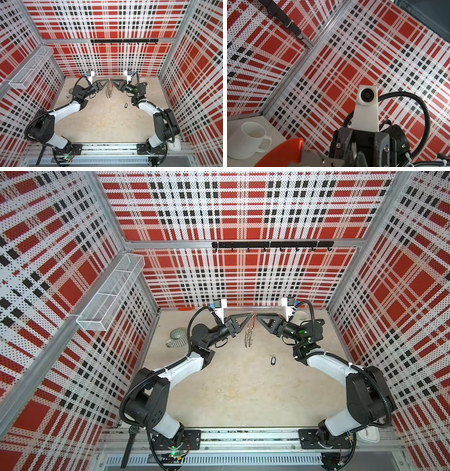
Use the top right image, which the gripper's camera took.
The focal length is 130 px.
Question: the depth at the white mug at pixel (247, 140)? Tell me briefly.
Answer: Maybe 447 millimeters.

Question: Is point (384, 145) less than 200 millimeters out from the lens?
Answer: yes

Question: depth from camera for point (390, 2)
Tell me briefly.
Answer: 708 millimeters from the camera.

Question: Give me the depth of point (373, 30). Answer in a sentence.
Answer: It's 714 millimeters away.

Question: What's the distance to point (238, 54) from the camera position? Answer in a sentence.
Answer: I'd estimate 501 millimeters.

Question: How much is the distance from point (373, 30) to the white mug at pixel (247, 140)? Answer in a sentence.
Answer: It's about 726 millimeters.

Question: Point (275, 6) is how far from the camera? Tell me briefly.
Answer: About 434 millimeters from the camera.

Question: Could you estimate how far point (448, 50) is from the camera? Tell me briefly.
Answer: Estimated at 613 millimeters.

